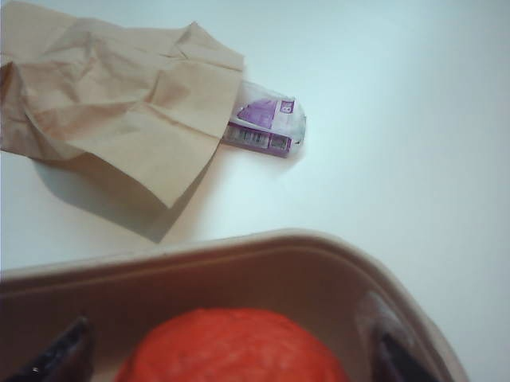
Question: Along the approach direction, how far is the crumpled brown paper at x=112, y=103 past the fingertips?
A) 8 cm
B) 24 cm
C) 14 cm
Answer: C)

Question: gripper has to go right for the crumpled brown paper?
A) No
B) Yes
Answer: A)

Question: Robot, how far forward along the tool axis is the small purple packet from your fingertips?
A) 83 cm
B) 17 cm
C) 29 cm
D) 49 cm
Answer: B)

Question: What's the fingertip-to-target distance if the target is the orange?
A) 1 cm
B) 2 cm
Answer: A)

